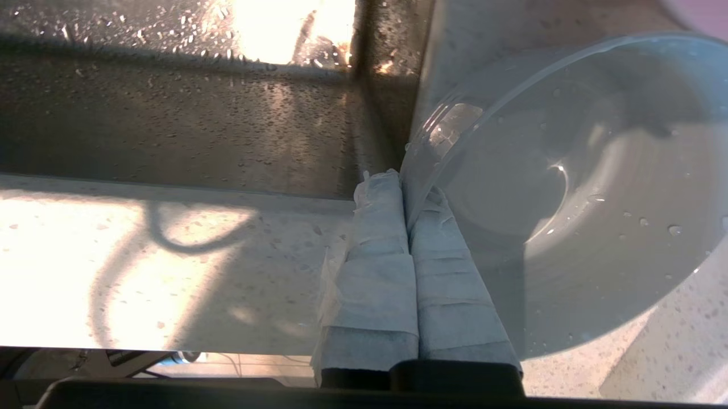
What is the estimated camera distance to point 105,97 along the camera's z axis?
261 mm

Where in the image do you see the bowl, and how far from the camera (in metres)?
(569, 192), 0.181 metres

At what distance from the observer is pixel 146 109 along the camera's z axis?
253mm

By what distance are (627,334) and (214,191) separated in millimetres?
256

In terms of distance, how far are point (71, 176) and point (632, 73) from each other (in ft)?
0.82

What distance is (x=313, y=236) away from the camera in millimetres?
182

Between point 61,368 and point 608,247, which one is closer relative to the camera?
point 608,247

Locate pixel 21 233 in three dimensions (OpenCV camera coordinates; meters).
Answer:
(-0.167, 0.013, 0.176)

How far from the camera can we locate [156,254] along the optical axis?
18.2 cm

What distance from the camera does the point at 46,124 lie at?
0.22 meters

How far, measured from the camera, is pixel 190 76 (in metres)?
0.32

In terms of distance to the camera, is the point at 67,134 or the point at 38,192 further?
the point at 67,134

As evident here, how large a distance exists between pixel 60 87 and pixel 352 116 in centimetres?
21.6

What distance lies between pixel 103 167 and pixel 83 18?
23.5 centimetres

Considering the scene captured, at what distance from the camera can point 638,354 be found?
227 mm

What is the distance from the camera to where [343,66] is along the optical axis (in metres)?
0.34

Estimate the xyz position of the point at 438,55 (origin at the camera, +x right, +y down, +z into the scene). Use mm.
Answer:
(30, -63, 153)

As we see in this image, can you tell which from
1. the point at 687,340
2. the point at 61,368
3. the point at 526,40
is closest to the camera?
the point at 526,40
